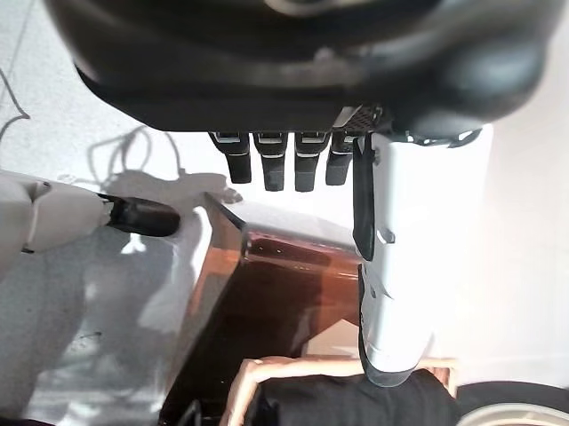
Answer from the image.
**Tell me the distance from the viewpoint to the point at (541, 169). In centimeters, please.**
Roughly 106 cm from the viewpoint.

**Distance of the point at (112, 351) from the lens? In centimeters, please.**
Depth: 49 cm.

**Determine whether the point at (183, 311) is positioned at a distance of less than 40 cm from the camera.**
no

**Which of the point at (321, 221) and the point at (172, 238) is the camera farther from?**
I'd go with the point at (321, 221).

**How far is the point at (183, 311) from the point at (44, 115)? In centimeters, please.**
roughly 41 cm

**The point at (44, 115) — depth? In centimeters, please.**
Around 47 cm.

